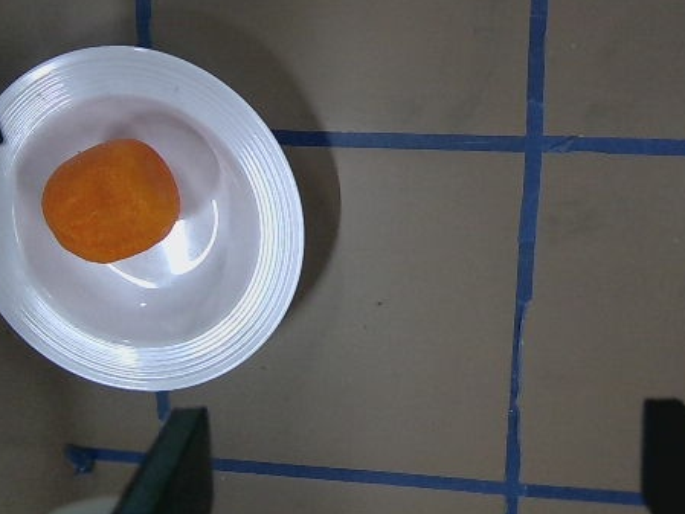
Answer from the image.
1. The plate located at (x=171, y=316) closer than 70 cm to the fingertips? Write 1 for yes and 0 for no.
1
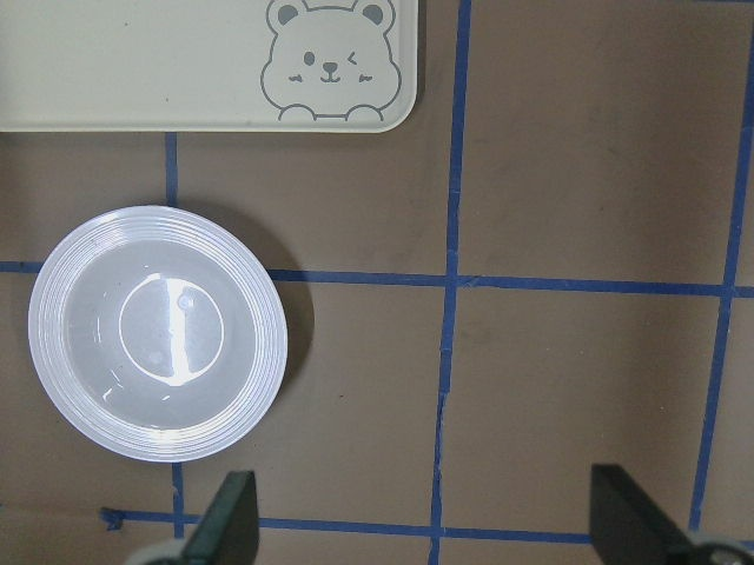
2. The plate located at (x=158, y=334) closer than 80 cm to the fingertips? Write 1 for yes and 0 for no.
1
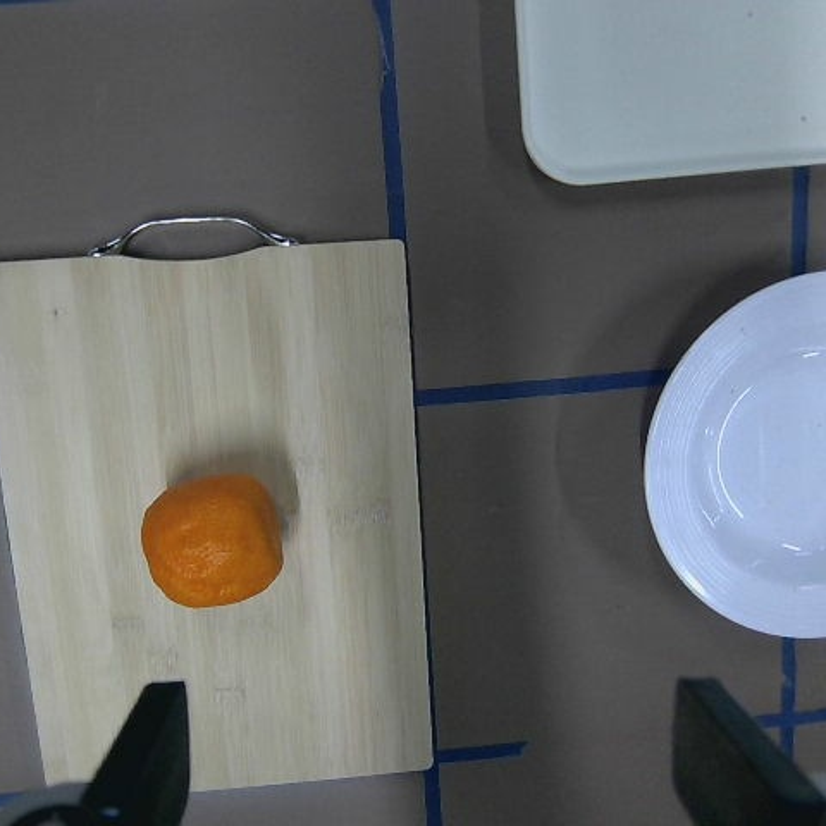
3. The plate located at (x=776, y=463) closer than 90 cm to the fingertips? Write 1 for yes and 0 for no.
1
